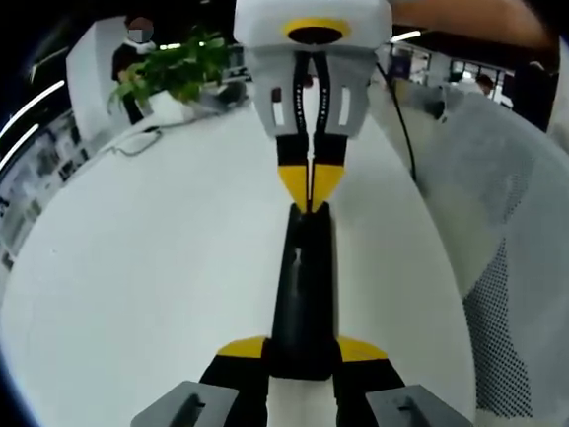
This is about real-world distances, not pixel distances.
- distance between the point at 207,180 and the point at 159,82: 16.2 inches
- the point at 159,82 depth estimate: 15.8 inches
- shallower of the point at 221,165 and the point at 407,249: the point at 407,249
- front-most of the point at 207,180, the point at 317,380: the point at 317,380
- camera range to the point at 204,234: 7.7 inches
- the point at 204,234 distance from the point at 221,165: 5.5 inches
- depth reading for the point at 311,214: 7.0 inches
